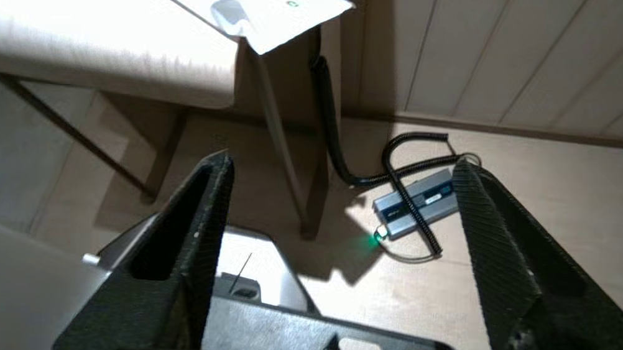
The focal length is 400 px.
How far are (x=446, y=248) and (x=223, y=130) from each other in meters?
0.721

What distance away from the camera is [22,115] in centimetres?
133.3

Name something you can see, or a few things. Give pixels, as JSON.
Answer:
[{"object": "coiled cable", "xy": [410, 202]}]

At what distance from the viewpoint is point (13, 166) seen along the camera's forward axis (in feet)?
4.143

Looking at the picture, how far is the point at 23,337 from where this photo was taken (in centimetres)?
27.1

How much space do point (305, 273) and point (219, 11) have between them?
79.5 centimetres

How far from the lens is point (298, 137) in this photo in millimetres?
1176

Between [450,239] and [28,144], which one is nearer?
[450,239]

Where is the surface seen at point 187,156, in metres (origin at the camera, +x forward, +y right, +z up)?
(1.205, -0.371, 0.058)

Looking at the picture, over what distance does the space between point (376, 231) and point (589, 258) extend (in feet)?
1.628

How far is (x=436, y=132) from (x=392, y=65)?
0.294 metres

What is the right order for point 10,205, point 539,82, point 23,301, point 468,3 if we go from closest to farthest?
point 23,301
point 468,3
point 539,82
point 10,205

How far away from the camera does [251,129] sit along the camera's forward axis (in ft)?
3.978

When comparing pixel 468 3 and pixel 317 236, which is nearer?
pixel 468 3

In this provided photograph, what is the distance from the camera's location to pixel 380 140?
111.2 centimetres

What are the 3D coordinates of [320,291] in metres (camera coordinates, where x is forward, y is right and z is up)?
(1.013, 0.024, -0.294)

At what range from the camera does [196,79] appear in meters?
0.345

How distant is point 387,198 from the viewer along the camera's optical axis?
3.381ft
